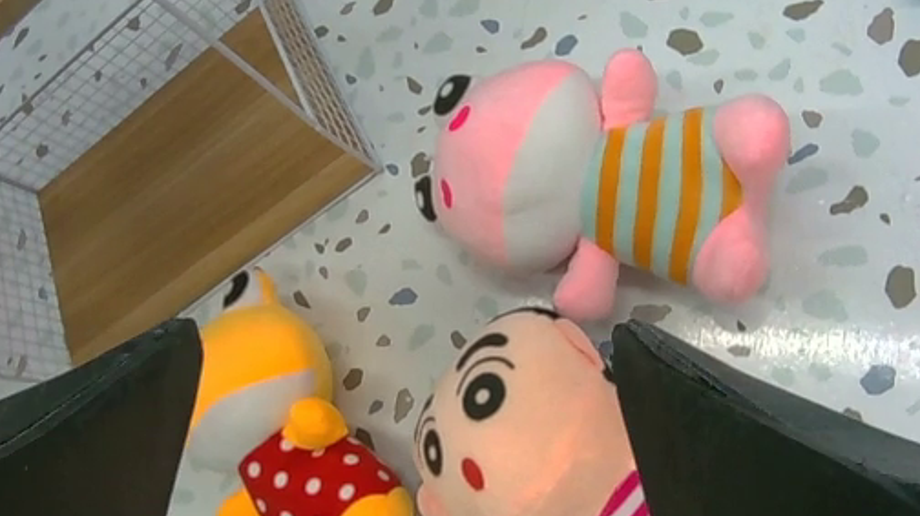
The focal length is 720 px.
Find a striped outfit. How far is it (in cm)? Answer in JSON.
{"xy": [659, 186], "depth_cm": 33.3}
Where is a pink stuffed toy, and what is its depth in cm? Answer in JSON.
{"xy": [554, 172], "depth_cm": 34.7}
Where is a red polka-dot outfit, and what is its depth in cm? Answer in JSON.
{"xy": [303, 491], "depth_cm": 37.3}
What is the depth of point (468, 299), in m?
0.434
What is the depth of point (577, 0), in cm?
45.3
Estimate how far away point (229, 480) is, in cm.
47.7
